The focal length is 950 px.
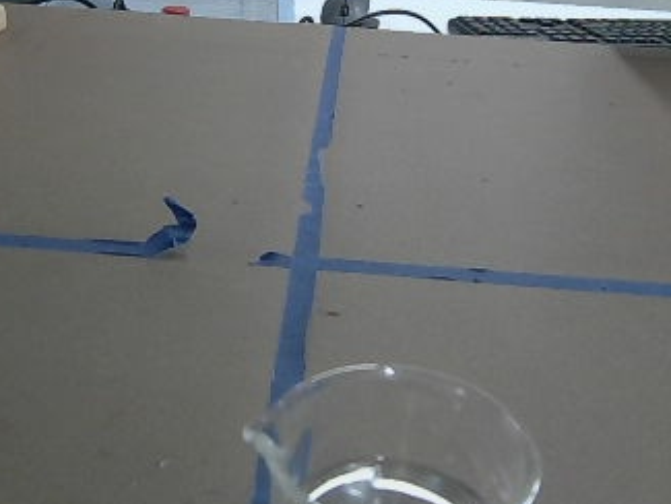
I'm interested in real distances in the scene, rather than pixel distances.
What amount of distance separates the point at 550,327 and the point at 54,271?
7.07 inches

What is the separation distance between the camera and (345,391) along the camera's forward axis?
296mm

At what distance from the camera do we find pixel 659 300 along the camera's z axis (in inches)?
14.39

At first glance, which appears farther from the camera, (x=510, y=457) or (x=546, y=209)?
(x=546, y=209)

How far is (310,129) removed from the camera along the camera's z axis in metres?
0.51

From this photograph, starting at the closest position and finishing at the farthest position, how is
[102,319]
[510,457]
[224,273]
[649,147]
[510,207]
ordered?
1. [510,457]
2. [102,319]
3. [224,273]
4. [510,207]
5. [649,147]

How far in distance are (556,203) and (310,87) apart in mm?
194

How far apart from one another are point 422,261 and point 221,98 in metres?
0.22

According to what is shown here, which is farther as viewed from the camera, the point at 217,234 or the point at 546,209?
the point at 546,209

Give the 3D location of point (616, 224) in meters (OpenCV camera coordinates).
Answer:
(0.124, -0.013, 0.427)

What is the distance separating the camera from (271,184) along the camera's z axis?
0.44 m

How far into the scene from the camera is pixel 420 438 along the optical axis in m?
0.28

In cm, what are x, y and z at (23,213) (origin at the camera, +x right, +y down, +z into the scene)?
(-12.9, -1.6, 39.1)

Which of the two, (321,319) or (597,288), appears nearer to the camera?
(321,319)

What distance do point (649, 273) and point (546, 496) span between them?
15.2 centimetres

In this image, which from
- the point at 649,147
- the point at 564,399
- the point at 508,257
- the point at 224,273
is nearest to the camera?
the point at 564,399

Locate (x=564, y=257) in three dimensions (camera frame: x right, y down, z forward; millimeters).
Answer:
(93, 2, 393)

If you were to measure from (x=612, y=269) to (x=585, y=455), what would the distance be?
0.413 feet

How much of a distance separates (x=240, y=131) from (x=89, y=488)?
27.9 cm

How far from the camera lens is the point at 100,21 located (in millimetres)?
688

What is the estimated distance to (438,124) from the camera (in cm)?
53.3

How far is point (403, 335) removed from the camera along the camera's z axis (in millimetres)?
329

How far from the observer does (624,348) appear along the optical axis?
33.3 cm
